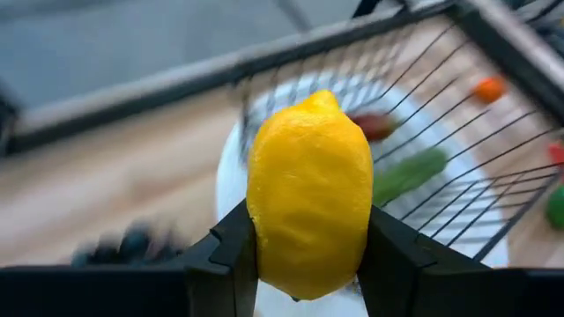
<question>Please compare the spot at 129,25 and the spot at 241,265 and say which is nearer to the camera.</question>
<answer>The spot at 241,265.</answer>
<question>For the spot at 548,235 and the yellow lemon located at 308,177, which is farther from the camera?</question>
<answer>The spot at 548,235.</answer>
<question>What's the distance from my viewpoint to the spot at 369,109 (centimetres)?</question>
<answer>40.4 cm.</answer>
